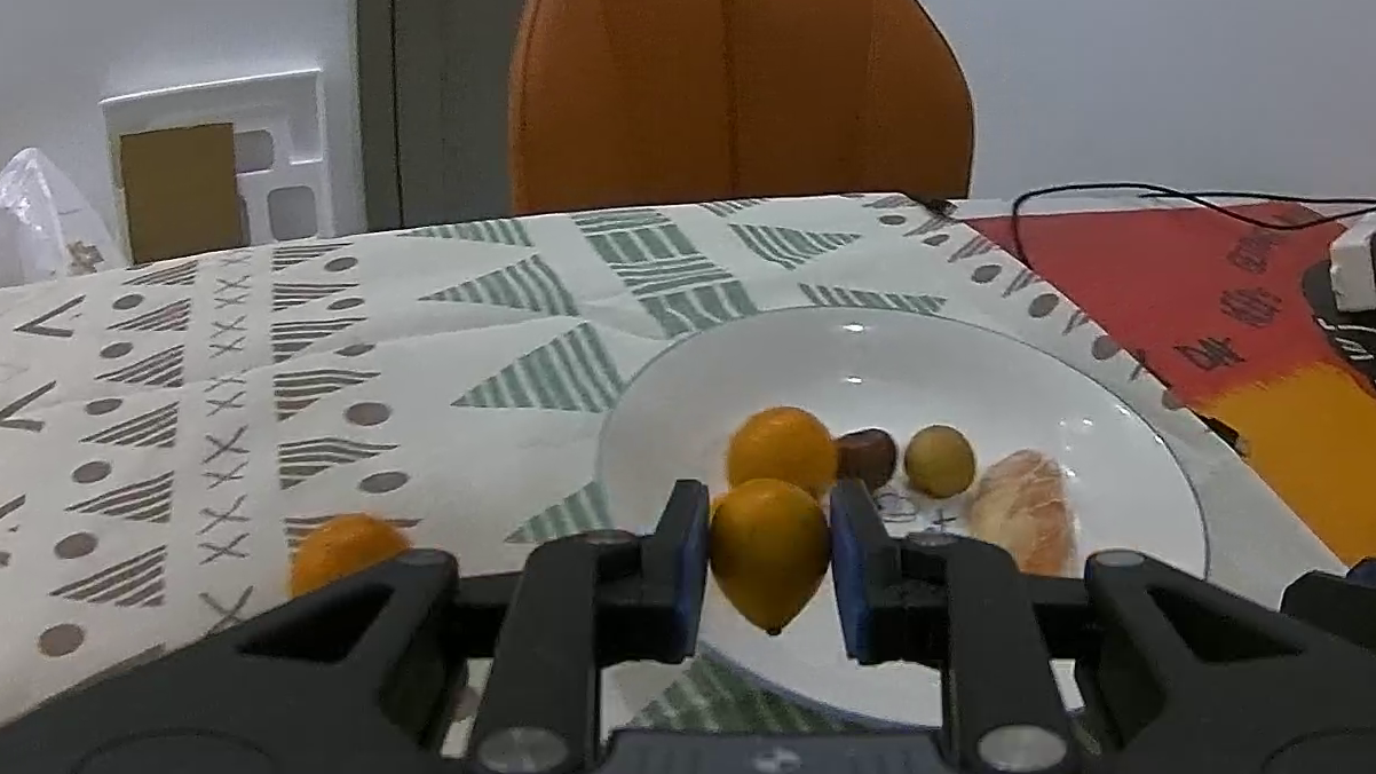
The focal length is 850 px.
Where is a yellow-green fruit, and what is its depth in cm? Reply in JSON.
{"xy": [940, 459], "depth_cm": 30.1}
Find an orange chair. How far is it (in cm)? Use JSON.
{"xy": [735, 65], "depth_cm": 78.7}
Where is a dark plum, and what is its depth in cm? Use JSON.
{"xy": [866, 453], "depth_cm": 29.6}
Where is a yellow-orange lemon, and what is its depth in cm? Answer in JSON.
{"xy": [769, 552], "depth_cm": 12.9}
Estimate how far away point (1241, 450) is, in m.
0.366
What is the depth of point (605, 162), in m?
0.670
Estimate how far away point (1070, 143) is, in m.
1.106
